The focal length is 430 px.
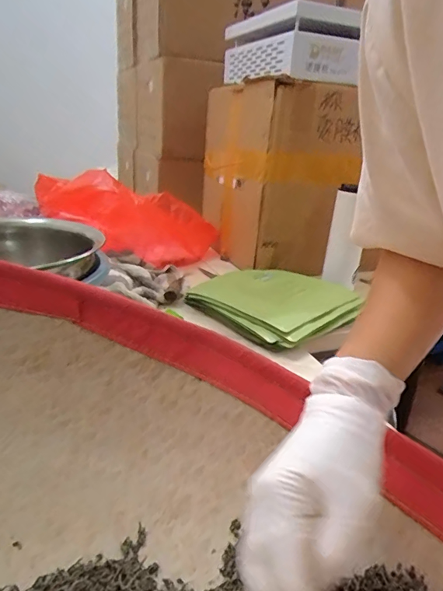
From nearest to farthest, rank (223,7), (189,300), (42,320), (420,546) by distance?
(420,546) → (42,320) → (189,300) → (223,7)

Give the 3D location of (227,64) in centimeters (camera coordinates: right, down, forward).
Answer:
(1.4, -56.9, 106.9)

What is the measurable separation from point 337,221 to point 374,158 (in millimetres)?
602

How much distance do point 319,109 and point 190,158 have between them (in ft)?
2.04

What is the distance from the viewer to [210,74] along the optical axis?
129.9cm

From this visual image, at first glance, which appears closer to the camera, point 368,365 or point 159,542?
point 368,365

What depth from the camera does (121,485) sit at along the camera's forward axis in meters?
0.38

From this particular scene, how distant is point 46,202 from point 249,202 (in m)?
0.41

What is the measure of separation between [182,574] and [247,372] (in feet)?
0.58

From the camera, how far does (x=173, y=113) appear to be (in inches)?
50.99

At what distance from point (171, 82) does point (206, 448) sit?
1.14m

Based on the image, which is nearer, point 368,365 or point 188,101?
point 368,365

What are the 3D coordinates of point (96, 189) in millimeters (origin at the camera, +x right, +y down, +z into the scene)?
(-250, -213, 873)

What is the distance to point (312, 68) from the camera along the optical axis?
842 millimetres

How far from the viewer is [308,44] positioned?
0.82m

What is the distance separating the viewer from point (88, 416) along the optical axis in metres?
0.43

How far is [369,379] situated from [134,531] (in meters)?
0.23

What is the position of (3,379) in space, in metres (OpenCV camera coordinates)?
(-0.214, 0.082, 0.427)

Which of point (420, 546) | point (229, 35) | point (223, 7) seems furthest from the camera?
point (223, 7)

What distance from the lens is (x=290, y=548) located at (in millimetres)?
217

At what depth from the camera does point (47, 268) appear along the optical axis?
520mm

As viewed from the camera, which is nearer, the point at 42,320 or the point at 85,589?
the point at 85,589

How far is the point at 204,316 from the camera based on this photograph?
74.3 centimetres
